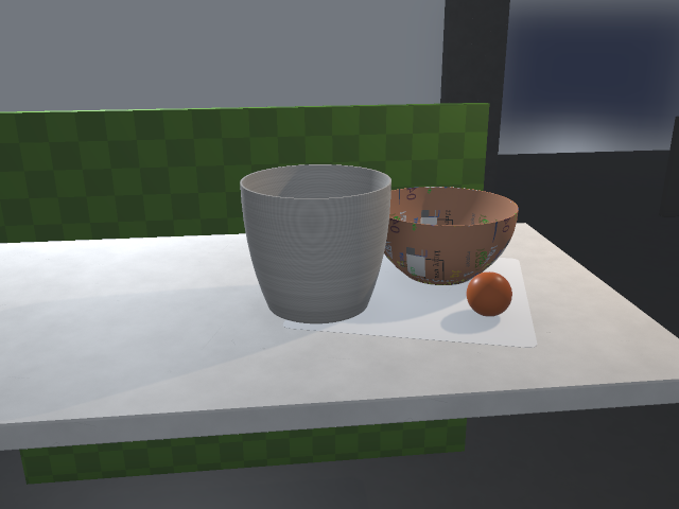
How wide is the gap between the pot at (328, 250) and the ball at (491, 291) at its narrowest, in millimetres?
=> about 113 millimeters
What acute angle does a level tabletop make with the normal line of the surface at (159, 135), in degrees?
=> about 0 degrees
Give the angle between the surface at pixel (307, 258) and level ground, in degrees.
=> about 83 degrees
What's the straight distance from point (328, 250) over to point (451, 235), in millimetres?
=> about 183 millimeters
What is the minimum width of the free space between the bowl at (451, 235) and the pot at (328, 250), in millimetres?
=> about 10 millimeters
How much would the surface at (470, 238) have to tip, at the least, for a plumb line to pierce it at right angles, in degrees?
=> about 84 degrees
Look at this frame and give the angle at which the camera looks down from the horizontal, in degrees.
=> about 20 degrees
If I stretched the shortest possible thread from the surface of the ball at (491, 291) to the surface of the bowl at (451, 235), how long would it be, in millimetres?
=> about 35 millimeters
